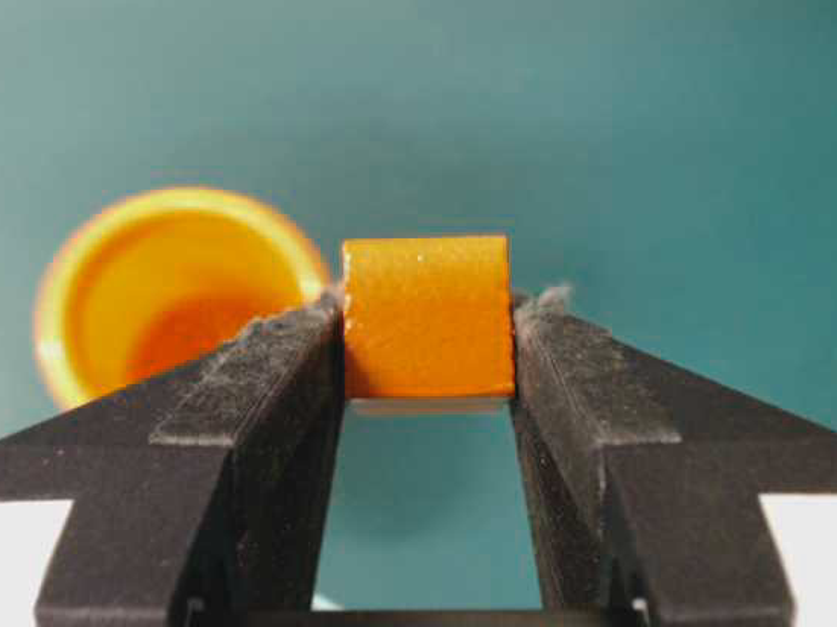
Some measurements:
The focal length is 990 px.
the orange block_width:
2.5 centimetres
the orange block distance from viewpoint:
15.2 centimetres
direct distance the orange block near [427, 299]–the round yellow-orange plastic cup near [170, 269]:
10.9 centimetres
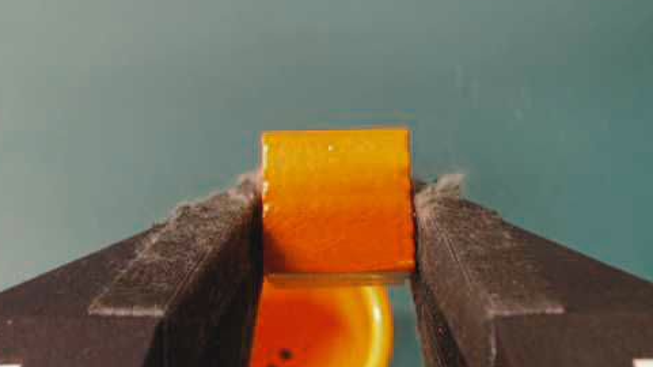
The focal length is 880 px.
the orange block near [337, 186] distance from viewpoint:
14.7 centimetres
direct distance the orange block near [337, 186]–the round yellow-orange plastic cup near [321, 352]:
14.1 centimetres
